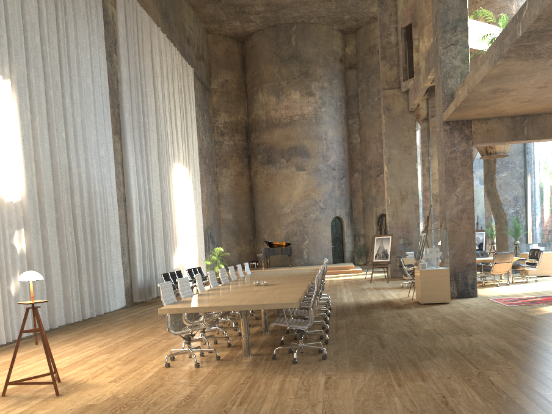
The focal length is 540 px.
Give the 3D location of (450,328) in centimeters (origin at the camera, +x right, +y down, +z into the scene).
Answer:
(263, 181, 783)

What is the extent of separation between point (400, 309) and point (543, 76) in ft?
15.4

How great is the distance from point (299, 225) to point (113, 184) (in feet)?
43.2

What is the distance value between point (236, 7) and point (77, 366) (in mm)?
20393

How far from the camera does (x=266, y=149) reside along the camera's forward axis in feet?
86.6

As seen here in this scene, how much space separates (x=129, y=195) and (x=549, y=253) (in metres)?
12.2

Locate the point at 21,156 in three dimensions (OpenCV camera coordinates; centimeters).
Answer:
(-443, -86, 965)

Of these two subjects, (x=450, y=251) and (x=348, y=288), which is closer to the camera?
(x=450, y=251)

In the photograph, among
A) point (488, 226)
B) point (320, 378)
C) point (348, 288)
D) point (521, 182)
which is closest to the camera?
point (320, 378)

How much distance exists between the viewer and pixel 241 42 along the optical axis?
28187 mm

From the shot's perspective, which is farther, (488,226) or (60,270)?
(488,226)

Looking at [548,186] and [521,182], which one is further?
[548,186]

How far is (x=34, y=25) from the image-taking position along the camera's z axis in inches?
422

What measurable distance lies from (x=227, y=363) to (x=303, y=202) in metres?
19.4

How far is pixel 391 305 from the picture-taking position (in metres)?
11.1

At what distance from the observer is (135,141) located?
50.4ft

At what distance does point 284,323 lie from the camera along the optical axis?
20.8 ft

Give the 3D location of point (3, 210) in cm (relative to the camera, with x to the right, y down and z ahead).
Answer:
(-444, 8, 892)

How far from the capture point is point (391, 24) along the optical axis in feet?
63.2

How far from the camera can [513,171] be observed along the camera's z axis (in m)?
17.9

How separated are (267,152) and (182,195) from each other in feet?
25.8

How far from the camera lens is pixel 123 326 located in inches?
406

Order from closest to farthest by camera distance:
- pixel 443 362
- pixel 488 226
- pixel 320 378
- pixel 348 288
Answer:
pixel 320 378 → pixel 443 362 → pixel 348 288 → pixel 488 226
